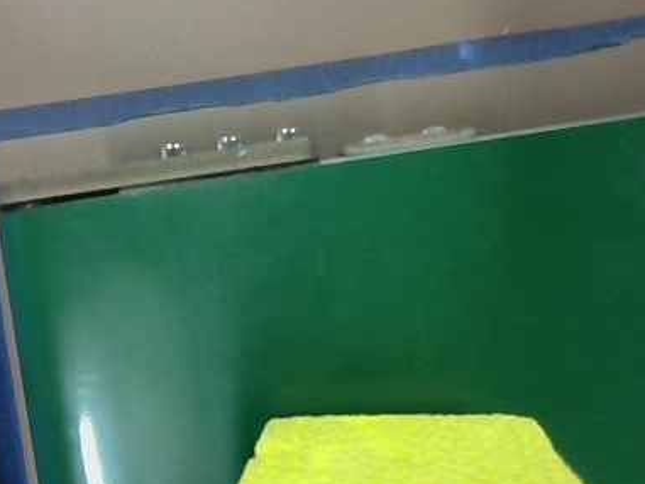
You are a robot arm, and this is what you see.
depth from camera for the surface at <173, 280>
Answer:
18.5 centimetres
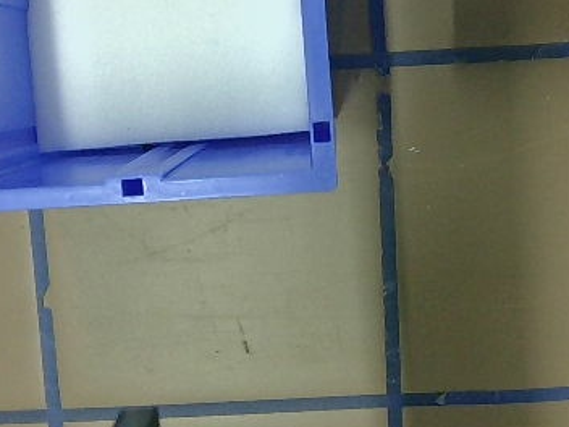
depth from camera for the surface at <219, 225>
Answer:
52.0 centimetres
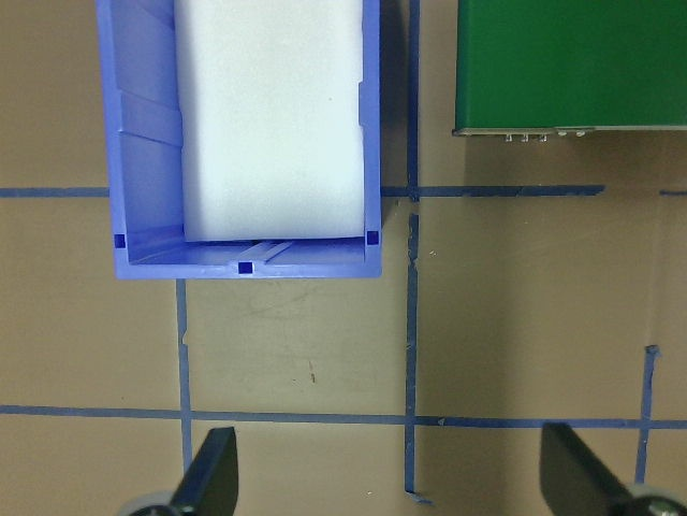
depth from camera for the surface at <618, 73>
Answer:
39.9 centimetres
